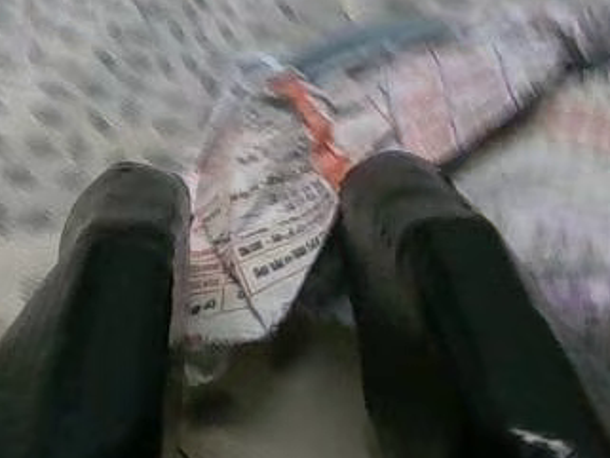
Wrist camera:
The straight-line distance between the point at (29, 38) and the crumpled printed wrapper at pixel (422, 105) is 0.069 m.
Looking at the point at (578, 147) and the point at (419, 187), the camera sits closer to the point at (419, 187).
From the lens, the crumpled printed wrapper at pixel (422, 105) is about 0.133 m away.
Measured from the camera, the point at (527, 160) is 0.129 m away.
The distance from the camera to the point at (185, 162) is 0.125 m.
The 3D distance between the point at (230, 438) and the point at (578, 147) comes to 0.073 m.
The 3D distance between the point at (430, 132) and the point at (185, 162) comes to 0.041 m.
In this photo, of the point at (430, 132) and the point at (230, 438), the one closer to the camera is the point at (230, 438).
